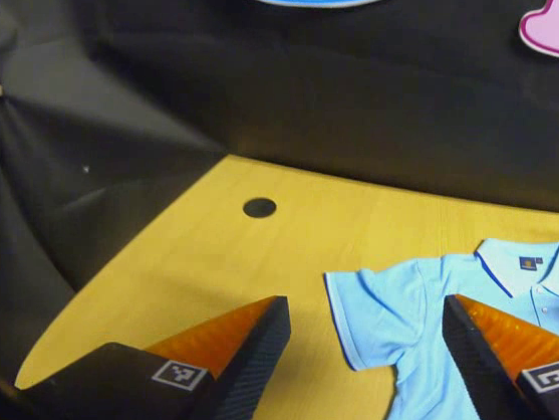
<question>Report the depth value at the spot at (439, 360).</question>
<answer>28.3 centimeters</answer>
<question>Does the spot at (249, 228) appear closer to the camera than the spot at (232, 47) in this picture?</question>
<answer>no</answer>
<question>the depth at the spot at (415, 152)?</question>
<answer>45.0 centimeters</answer>
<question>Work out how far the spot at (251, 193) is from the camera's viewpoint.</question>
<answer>55.2 centimeters</answer>
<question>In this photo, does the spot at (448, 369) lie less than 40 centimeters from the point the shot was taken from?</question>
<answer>yes</answer>
